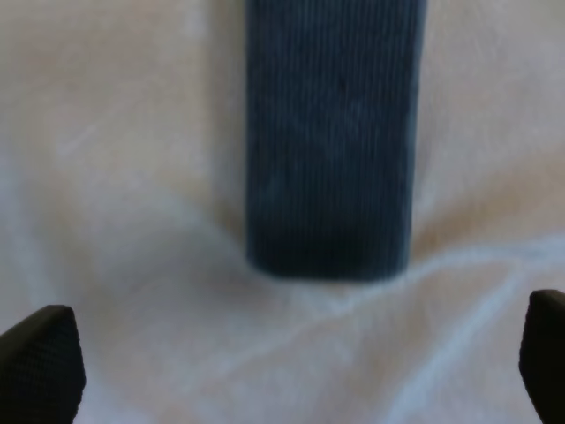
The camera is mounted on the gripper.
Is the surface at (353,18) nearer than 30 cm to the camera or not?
yep
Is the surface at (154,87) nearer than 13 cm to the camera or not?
nope
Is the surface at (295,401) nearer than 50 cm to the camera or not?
yep
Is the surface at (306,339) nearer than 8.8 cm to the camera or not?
nope
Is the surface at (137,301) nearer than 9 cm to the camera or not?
nope
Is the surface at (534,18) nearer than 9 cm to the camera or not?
nope
